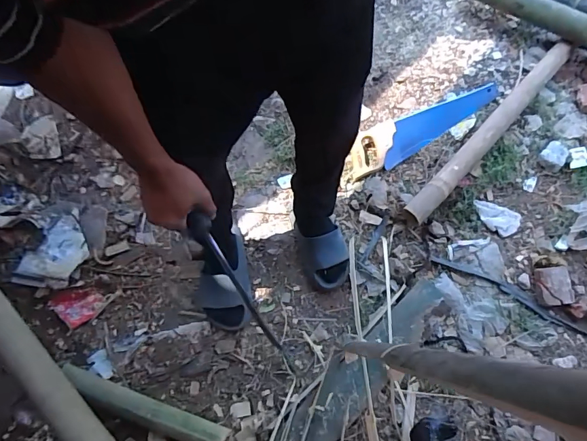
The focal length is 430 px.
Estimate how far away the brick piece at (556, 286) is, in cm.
114.6
